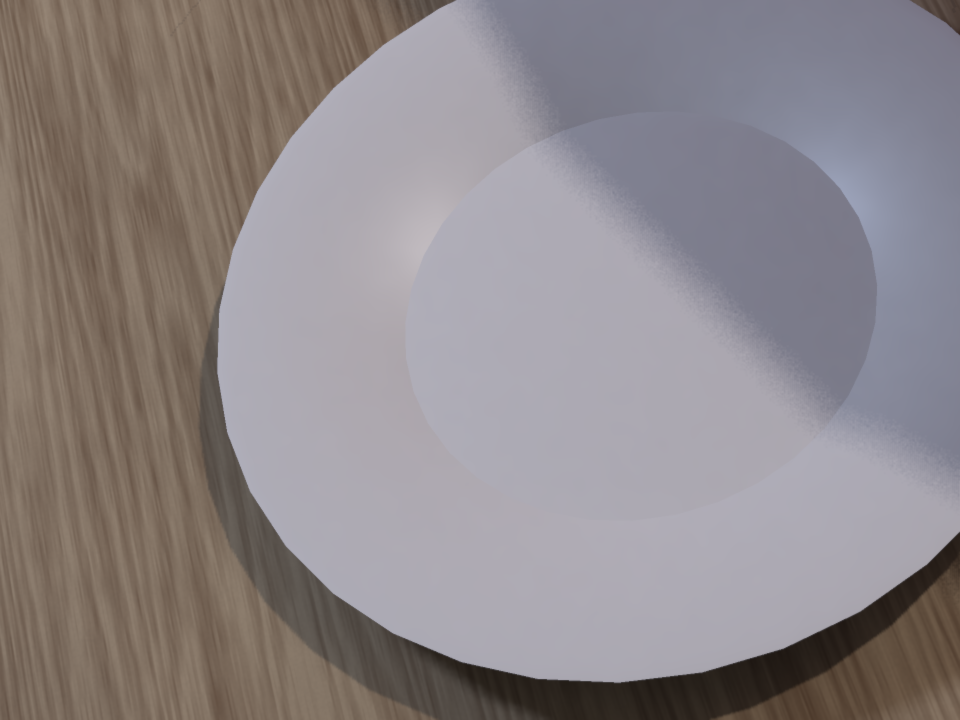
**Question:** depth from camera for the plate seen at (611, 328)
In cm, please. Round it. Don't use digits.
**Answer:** forty-four centimetres

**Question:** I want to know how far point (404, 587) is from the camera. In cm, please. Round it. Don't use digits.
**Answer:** forty-one centimetres

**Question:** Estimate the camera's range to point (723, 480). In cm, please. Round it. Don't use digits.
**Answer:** forty-two centimetres

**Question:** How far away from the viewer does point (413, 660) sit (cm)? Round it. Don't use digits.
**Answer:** forty-two centimetres

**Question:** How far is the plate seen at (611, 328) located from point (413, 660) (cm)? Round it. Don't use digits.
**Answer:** eight centimetres

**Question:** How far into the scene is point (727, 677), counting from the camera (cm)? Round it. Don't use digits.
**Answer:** forty centimetres

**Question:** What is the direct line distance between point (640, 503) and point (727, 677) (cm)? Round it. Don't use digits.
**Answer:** four centimetres

